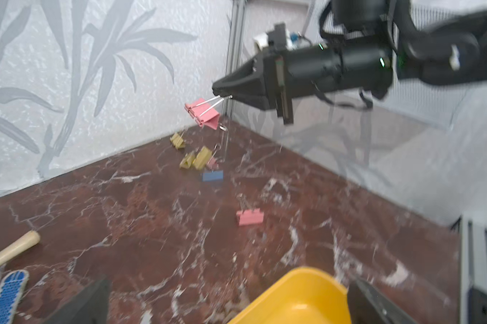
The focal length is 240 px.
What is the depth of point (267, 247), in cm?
44.7
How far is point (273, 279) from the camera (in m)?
0.398
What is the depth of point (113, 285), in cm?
35.8
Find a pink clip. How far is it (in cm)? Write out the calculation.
Location: (248, 216)
Opposite edges: (237, 218), (263, 215)
Span in pixels = √((263 − 237)² + (218 − 215)²) = 26 px
Actual span ≈ 5.4 cm
Depth = focal length × actual span / span in pixels = 240 × 5.4 / 26 = 49.8 cm
